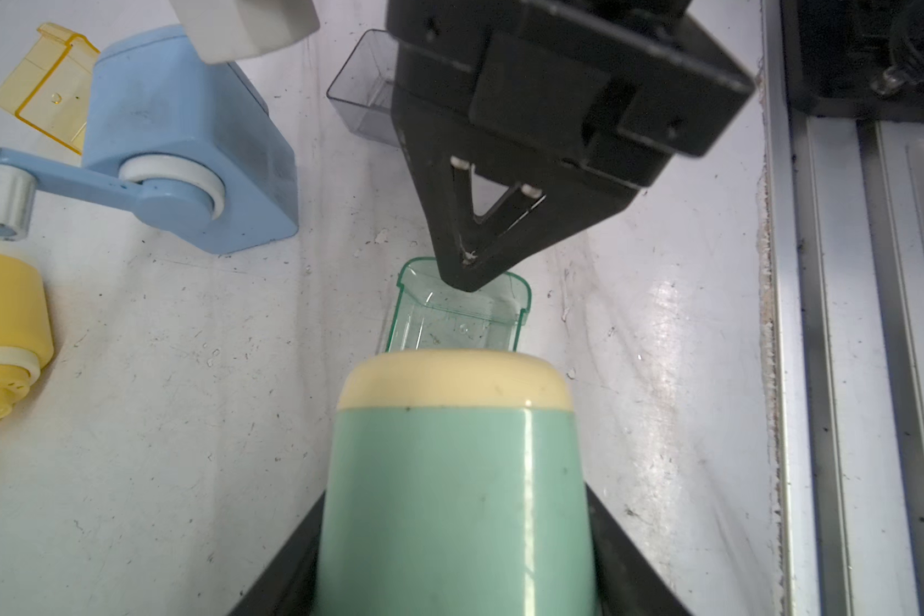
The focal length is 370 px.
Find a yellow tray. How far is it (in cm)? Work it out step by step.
Pixel: (46, 81)
Opposite edges: (35, 128), (88, 40)
Size in pixels = sqrt((88 - 35)**2 + (128 - 40)**2) = 103 px
Real size ~ 5.8 cm
Depth = focal length * real size / size in pixels = 370 * 5.8 / 103 = 20.8 cm
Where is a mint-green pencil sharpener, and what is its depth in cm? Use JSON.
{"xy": [461, 499], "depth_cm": 6.4}
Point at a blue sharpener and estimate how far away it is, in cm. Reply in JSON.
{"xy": [183, 144], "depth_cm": 13.4}
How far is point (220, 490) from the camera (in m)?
0.163
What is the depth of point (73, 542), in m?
0.164
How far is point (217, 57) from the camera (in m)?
0.109
